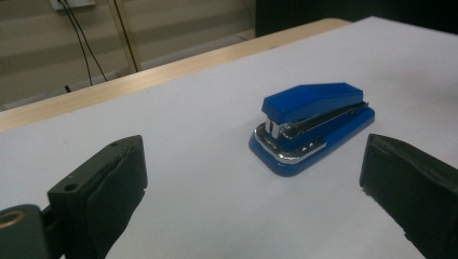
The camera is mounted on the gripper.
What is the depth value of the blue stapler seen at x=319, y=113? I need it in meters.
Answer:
About 0.211 m.
